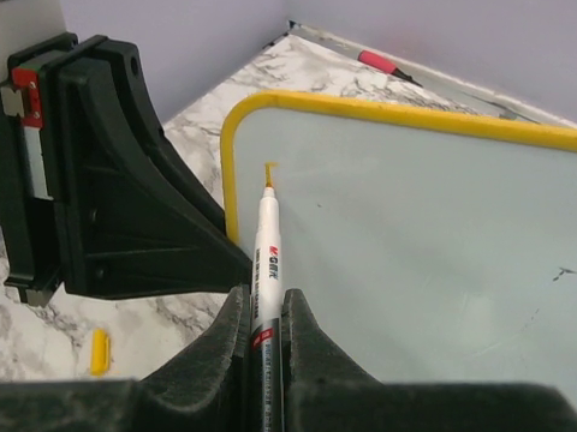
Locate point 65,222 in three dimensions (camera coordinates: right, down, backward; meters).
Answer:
(-0.089, 0.003, -0.188)

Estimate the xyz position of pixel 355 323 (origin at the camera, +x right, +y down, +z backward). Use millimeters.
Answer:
(31, 50, -216)

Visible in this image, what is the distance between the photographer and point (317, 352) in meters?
0.091

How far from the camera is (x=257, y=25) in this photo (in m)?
0.708

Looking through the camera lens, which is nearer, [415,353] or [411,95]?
[415,353]

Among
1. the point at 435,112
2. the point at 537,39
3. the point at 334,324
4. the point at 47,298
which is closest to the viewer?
the point at 435,112

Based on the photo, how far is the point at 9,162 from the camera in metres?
0.169

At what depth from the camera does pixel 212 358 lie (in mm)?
88

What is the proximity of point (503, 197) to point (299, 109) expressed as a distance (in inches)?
3.14

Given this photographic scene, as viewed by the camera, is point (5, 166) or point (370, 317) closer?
point (5, 166)

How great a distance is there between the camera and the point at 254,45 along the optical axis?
71.9cm

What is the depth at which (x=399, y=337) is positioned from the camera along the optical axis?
20.8 centimetres

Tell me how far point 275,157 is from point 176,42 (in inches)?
19.36

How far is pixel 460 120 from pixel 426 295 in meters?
0.074

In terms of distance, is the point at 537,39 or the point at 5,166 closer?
the point at 5,166

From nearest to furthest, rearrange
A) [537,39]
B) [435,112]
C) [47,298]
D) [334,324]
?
1. [435,112]
2. [47,298]
3. [334,324]
4. [537,39]

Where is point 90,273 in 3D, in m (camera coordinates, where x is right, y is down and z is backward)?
(-0.086, 0.025, -0.205)

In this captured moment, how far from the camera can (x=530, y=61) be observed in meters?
0.510

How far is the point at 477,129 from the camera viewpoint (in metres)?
0.156

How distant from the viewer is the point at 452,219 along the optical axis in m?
0.174

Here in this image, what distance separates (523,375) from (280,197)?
0.410 feet

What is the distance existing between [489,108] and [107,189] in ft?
1.613

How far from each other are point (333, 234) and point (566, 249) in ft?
0.285
